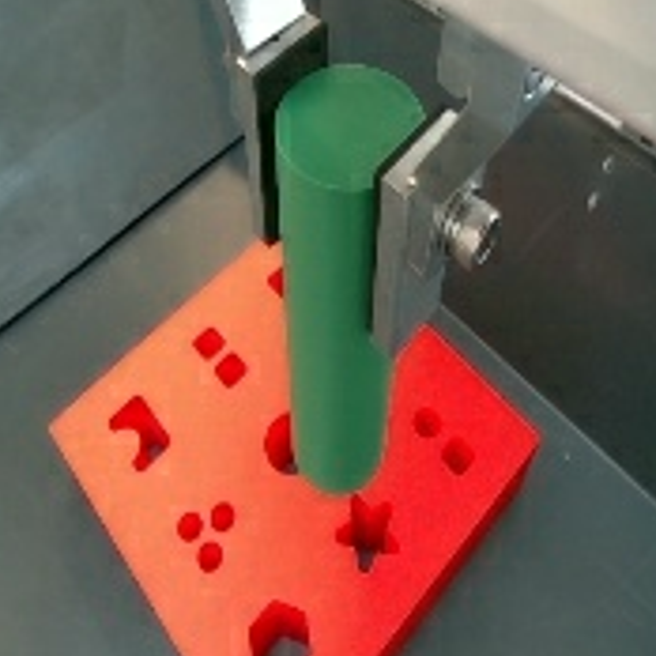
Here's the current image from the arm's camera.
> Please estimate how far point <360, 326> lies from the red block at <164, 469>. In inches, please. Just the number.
10.2
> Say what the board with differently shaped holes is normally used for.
Fitting matching pegs into its holes
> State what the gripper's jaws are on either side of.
The gripper's jaws are on either side of a green cylinder.
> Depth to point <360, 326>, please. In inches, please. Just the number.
5.4
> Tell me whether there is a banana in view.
No, there is no banana in view.
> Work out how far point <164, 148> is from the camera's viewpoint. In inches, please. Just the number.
21.6
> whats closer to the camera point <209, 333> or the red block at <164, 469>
red block at <164, 469>
